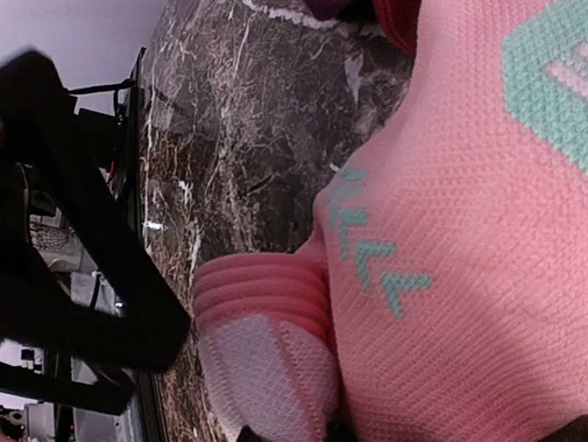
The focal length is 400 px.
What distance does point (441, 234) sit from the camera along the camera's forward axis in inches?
2.41

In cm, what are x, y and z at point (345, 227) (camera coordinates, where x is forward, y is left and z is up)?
(8.0, -1.0, -0.1)

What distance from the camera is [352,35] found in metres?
0.124

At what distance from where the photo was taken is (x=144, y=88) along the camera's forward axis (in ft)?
1.368

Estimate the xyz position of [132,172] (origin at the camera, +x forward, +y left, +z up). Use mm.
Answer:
(359, 155, 47)

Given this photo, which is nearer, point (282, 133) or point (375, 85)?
point (375, 85)

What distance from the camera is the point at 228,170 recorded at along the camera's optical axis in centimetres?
18.1

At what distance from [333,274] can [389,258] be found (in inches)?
0.67

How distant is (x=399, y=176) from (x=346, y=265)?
2.2cm

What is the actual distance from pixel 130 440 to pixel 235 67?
0.250m

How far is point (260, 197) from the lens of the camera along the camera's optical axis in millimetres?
154

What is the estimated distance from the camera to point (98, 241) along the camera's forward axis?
78mm

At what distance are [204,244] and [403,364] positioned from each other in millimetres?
141

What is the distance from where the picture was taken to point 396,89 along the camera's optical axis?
0.343 feet

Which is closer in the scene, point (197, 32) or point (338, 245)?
point (338, 245)

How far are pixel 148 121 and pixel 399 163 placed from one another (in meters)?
0.343

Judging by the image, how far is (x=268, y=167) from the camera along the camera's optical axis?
0.500ft

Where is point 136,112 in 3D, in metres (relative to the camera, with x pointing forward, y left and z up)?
(0.424, 0.180, 0.125)

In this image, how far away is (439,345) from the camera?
0.062m

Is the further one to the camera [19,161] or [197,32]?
[197,32]

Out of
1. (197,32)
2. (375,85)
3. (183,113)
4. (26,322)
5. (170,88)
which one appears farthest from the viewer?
(170,88)

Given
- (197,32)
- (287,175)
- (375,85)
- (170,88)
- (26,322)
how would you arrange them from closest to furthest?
(26,322) < (375,85) < (287,175) < (197,32) < (170,88)

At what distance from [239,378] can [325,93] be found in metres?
0.094
